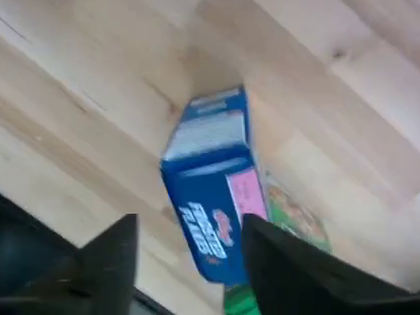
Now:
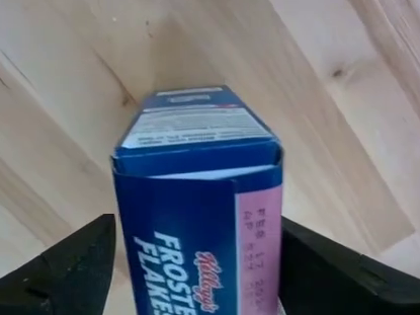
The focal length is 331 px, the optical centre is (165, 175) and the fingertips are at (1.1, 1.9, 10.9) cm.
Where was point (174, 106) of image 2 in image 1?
[200, 117]
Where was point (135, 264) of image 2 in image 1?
[182, 222]
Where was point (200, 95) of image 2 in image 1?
[219, 103]
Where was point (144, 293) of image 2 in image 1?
[190, 237]
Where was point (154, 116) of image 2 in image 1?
[184, 131]
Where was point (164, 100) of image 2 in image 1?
[194, 112]
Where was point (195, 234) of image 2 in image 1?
[209, 200]
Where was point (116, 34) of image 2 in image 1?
[154, 63]
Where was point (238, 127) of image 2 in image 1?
[230, 137]
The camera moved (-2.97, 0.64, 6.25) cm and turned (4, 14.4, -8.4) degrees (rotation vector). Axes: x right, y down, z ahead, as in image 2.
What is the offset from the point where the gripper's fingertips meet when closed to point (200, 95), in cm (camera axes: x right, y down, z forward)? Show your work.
In image 1: (219, 103)
Lens distortion: small
With the camera's turn undone = (219, 103) rotated by (-4, -14.4, 8.4) degrees = (143, 130)
Parallax in x = 143 − 200 = -57 px
Pixels from centre = 143 − 165 = -22 px
Depth = (focal length × move right − pixels from centre × move ahead) ÷ parallax = (331 × (-2.97) − (-22) × 6.25) ÷ (-57) = (-983.07 − (-137.5)) ÷ (-57) = -845.57 ÷ (-57) = 14.8 cm
Right of the camera = (x − centre x) × depth ÷ focal length = (200 − 165) × 14.8 ÷ 331 = 1.6 cm
Down from the camera = (y − centre y) × depth ÷ focal length = (95 − 175) × 14.8 ÷ 331 = -3.6 cm
Offset = (right, down, depth) − fingertips = (1.6, -3.6, 14.8) − (1.1, 1.9, 10.9) = (0.5, -5.5, 3.9) cm
If I closed now, would that point be between the fingertips? no
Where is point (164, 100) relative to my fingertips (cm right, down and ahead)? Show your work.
In image 1: (194, 112)
Lens distortion: small
With the camera's turn undone = (194, 112) rotated by (-4, -14.4, 8.4) degrees = (118, 134)
Parallax in x = 118 − 164 = -46 px
Pixels from centre = 118 − 165 = -47 px
Depth = (focal length × move right − pixels from centre × move ahead) ÷ parallax = (331 × (-2.97) − (-47) × 6.25) ÷ (-46) = (-983.07 − (-293.75)) ÷ (-46) = -689.32 ÷ (-46) = 15.0 cm
Right of the camera = (x − centre x) × depth ÷ focal length = (164 − 165) × 15.0 ÷ 331 = 0.0 cm
Down from the camera = (y − centre y) × depth ÷ focal length = (100 − 175) × 15.0 ÷ 331 = -3.4 cm
Offset = (right, down, depth) − fingertips = (0.0, -3.4, 15.0) − (1.1, 1.9, 10.9) = (-1.1, -5.3, 4.1) cm
If I closed now, would that point be between the fingertips? no
